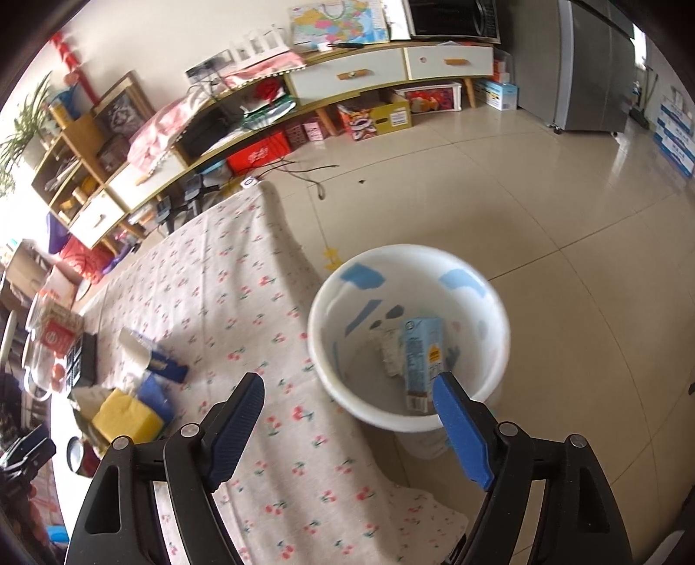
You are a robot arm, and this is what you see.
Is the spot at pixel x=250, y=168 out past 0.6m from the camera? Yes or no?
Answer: yes
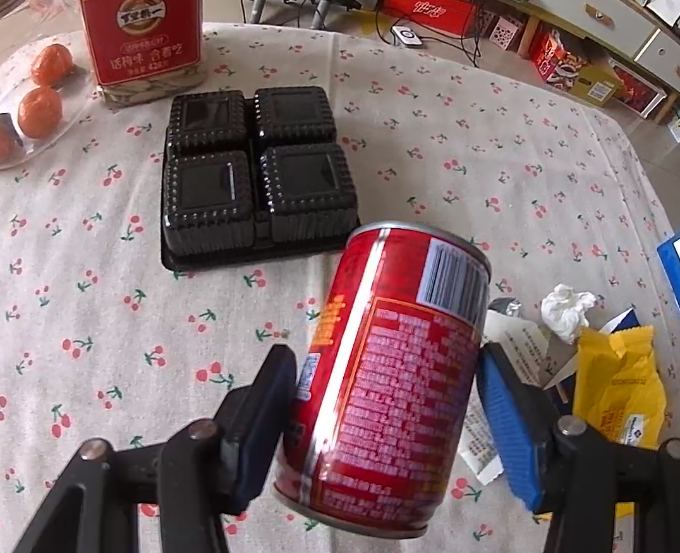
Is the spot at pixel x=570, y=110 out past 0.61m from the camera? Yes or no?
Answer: no
